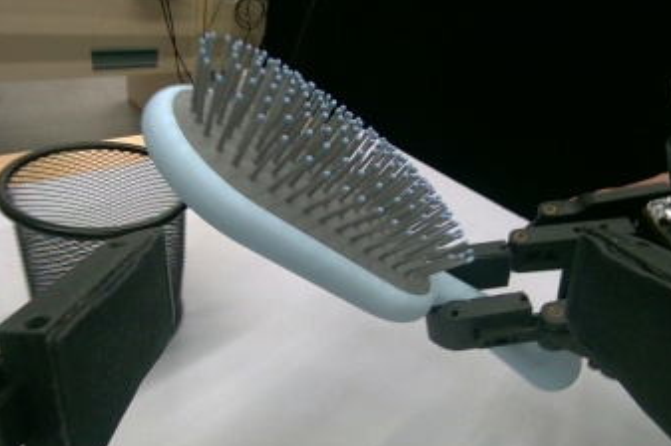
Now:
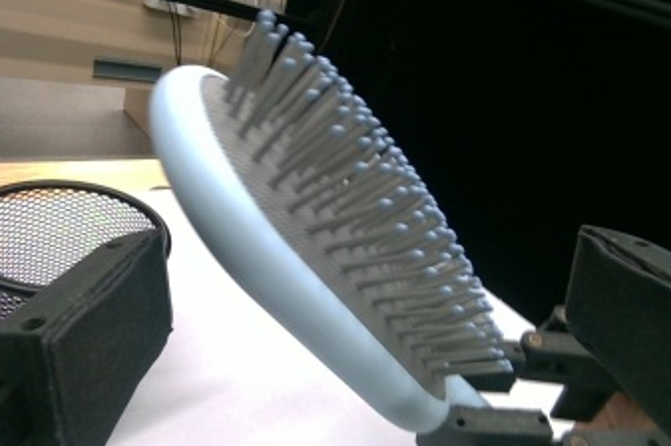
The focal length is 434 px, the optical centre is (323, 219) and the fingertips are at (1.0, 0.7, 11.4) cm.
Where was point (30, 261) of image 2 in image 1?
[74, 209]
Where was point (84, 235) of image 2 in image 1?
[114, 185]
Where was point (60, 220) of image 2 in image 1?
[90, 177]
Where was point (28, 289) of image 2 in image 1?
[80, 232]
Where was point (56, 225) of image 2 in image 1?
[87, 181]
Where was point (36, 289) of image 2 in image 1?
[86, 233]
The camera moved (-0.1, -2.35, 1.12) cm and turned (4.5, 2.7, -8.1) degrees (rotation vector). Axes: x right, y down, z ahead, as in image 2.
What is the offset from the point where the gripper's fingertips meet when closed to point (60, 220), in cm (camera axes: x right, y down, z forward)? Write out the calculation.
Same point in image 1: (90, 177)
Lens distortion: small
Without the rotation = (90, 177) rotated by (-4.5, -2.7, 8.1) degrees = (71, 176)
Shift in y = 176 − 220 = -44 px
Pixels from centre = 176 − 219 = -43 px
Depth = (focal length × move down − pixels from centre × move ahead) ÷ shift = (434 × (-2.35) − (-43) × 1.12) ÷ (-44) = (-1019.9 − (-48.16)) ÷ (-44) = -971.74 ÷ (-44) = 22.1 cm
Right of the camera = (x − centre x) × depth ÷ focal length = (60 − 323) × 22.1 ÷ 434 = -13.4 cm
Down from the camera = (y − centre y) × depth ÷ focal length = (220 − 219) × 22.1 ÷ 434 = 0.1 cm
Offset = (right, down, depth) − fingertips = (-13.4, 0.1, 22.1) − (1.0, 0.7, 11.4) = (-14.4, -0.6, 10.7) cm
Between the fingers? no
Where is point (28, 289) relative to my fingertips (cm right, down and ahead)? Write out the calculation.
Same point in image 1: (80, 232)
Lens distortion: small
Without the rotation = (80, 232) rotated by (-4.5, -2.7, 8.1) degrees = (50, 230)
Shift in y = 230 − 289 = -59 px
Pixels from centre = 230 − 219 = 11 px
Depth = (focal length × move down − pixels from centre × move ahead) ÷ shift = (434 × (-2.35) − 11 × 1.12) ÷ (-59) = (-1019.9 − 12.32) ÷ (-59) = -1032.22 ÷ (-59) = 17.5 cm
Right of the camera = (x − centre x) × depth ÷ focal length = (28 − 323) × 17.5 ÷ 434 = -11.9 cm
Down from the camera = (y − centre y) × depth ÷ focal length = (289 − 219) × 17.5 ÷ 434 = 2.8 cm
Offset = (right, down, depth) − fingertips = (-11.9, 2.8, 17.5) − (1.0, 0.7, 11.4) = (-12.9, 2.1, 6.1) cm
Between the fingers? no
